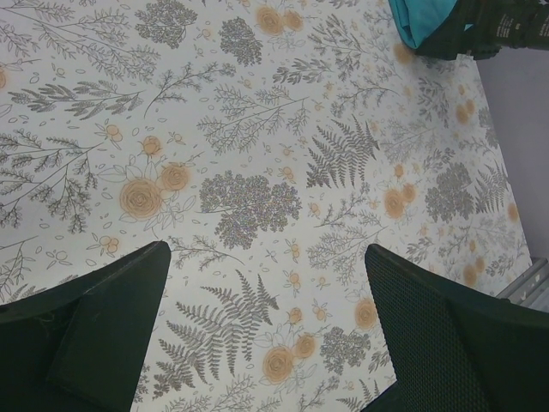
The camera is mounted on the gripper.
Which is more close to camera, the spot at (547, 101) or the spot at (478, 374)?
spot at (478, 374)
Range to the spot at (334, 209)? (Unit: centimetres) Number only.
45.2
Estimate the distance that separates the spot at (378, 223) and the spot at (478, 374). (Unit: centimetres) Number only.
43.9
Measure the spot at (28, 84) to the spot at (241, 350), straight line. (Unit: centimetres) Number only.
32.8
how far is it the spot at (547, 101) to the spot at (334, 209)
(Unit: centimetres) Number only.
53.8
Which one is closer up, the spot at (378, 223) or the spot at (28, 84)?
spot at (28, 84)
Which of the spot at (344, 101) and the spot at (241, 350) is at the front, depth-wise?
spot at (241, 350)
